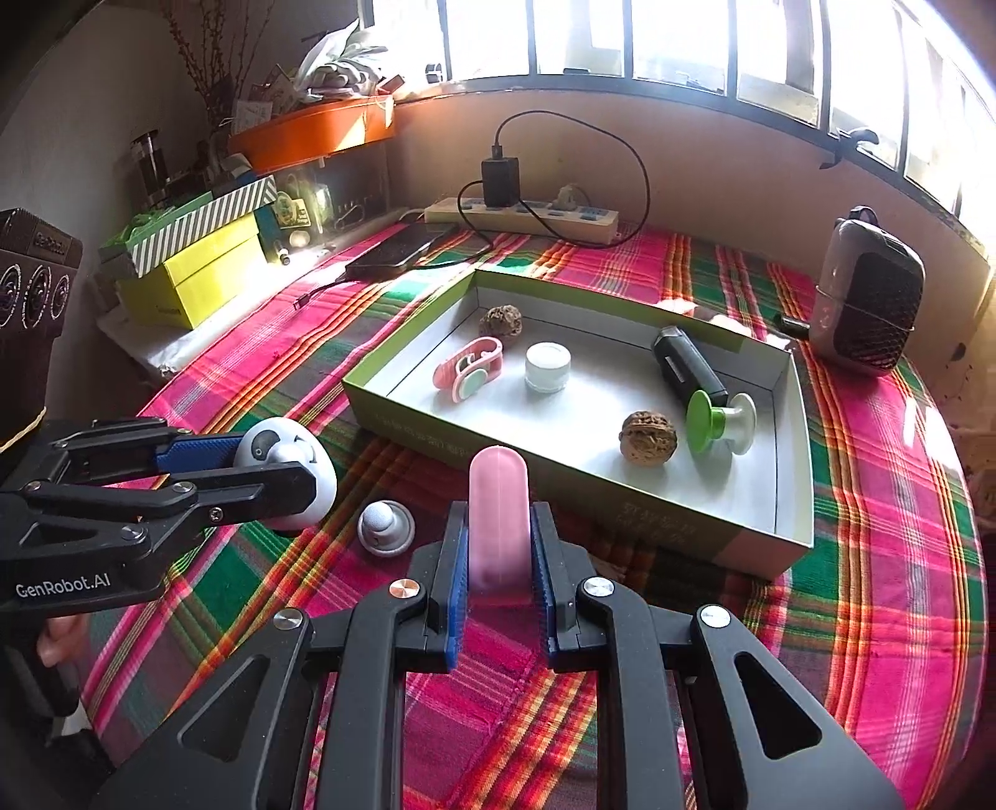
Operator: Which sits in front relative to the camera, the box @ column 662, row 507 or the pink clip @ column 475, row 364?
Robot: The box
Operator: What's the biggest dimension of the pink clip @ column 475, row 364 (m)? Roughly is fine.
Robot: 0.04 m
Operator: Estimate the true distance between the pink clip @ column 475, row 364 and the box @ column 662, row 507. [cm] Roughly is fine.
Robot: 13 cm
